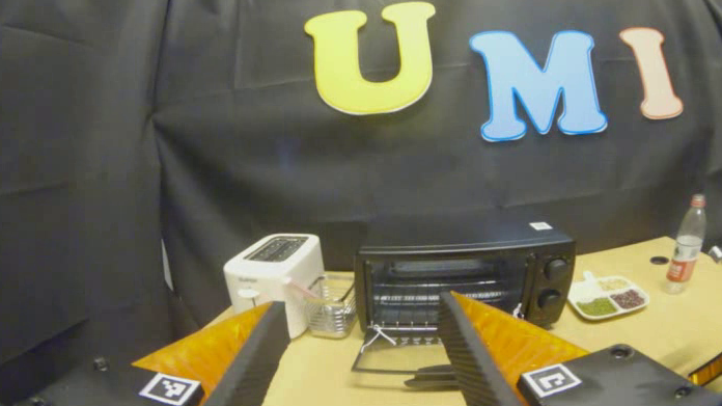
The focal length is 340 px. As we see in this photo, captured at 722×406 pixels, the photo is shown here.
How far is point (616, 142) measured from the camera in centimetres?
70.9

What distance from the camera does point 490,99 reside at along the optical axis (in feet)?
2.50

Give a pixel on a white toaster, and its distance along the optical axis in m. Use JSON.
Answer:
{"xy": [273, 267], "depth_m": 0.555}

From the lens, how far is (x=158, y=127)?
2.856 ft

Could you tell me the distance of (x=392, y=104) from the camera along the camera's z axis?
801 mm

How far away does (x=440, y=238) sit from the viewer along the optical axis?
0.55m

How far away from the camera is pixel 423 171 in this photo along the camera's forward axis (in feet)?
2.70

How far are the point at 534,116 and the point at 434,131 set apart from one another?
277 millimetres

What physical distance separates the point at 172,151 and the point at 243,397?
99.8 cm

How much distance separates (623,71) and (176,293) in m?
1.65

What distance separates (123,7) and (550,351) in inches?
48.47

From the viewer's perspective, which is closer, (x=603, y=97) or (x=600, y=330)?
(x=600, y=330)

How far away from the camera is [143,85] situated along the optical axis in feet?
2.58

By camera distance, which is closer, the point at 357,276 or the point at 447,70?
the point at 357,276

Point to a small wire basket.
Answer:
[332, 308]

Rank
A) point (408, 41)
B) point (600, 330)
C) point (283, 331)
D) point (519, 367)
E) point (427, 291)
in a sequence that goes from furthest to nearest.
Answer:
point (408, 41) → point (427, 291) → point (600, 330) → point (283, 331) → point (519, 367)

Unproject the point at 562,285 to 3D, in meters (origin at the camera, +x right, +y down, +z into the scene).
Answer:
(0.333, 0.169, 0.467)

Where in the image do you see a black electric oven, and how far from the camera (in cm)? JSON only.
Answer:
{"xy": [465, 277], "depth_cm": 69.2}

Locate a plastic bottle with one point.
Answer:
[686,246]

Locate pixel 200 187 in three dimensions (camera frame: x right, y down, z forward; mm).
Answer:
(-484, -40, 922)

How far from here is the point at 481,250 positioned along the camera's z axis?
48.2 cm
